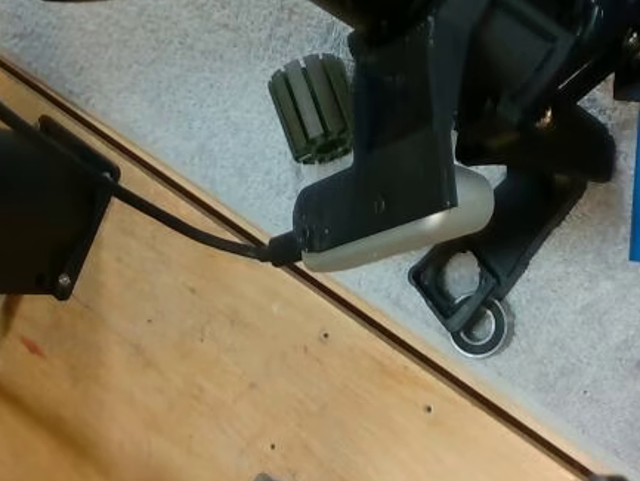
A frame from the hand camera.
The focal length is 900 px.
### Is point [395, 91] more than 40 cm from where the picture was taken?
No

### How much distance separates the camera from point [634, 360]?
38.0 cm

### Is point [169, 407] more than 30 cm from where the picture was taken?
Yes

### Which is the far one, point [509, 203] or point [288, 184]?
Point [288, 184]

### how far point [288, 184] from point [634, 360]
20.5 cm

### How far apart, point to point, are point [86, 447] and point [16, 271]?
11.6 cm

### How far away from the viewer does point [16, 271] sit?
55.0 cm

